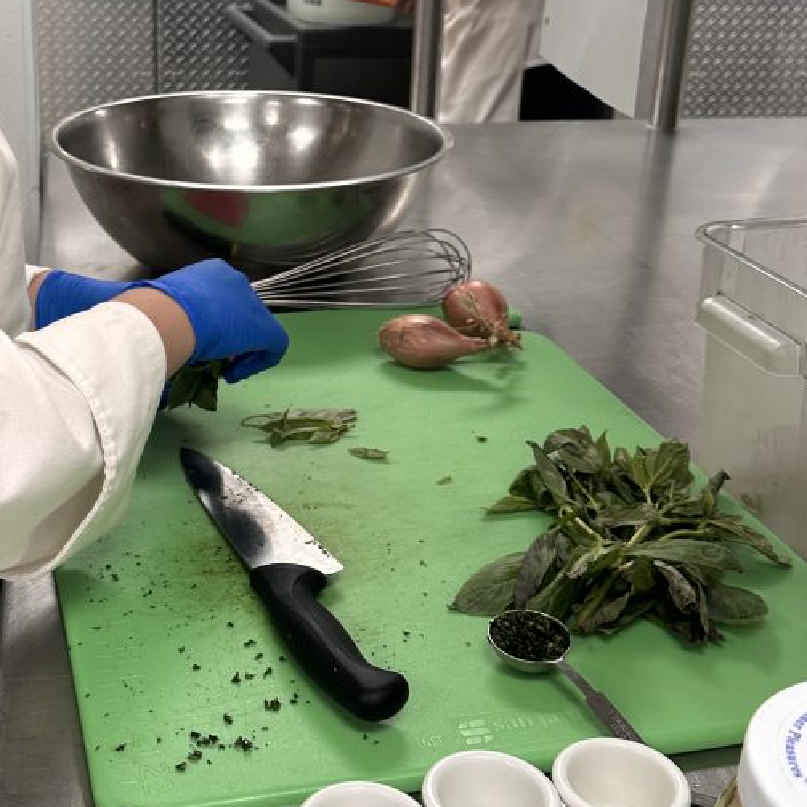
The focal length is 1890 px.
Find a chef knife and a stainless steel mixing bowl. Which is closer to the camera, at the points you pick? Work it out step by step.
Chef knife: pixel (292, 588), depth ~ 99.6 cm
Stainless steel mixing bowl: pixel (243, 170), depth ~ 156.8 cm
Compare the depths: 99.6 < 156.8
Closer to the camera: chef knife
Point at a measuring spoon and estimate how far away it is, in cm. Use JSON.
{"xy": [546, 656], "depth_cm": 95.5}
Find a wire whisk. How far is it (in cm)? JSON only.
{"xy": [373, 273], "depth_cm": 145.4}
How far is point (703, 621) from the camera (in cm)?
98.5
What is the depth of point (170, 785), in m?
0.90
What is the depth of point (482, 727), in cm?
92.6
